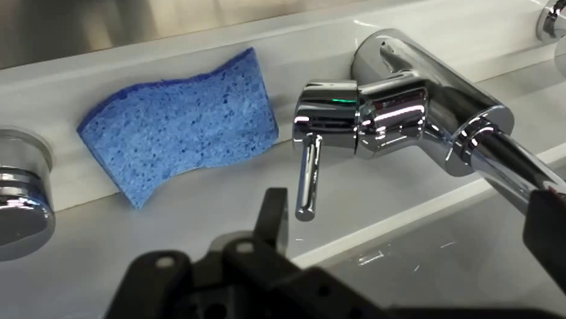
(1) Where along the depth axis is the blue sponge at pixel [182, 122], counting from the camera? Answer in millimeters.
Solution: Estimated at 272 millimeters.
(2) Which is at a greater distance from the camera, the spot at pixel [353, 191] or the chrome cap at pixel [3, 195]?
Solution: The more distant is the spot at pixel [353, 191].
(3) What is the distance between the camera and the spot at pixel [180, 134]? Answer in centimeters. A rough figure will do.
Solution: The camera is 28 centimeters from the spot at pixel [180, 134].
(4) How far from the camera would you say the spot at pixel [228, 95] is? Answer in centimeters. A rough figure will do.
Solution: That's 27 centimeters.
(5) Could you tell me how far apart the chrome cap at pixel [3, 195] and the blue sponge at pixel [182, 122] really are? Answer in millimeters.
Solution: About 96 millimeters.
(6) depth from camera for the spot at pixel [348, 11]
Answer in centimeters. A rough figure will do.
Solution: Somewhere near 30 centimeters.
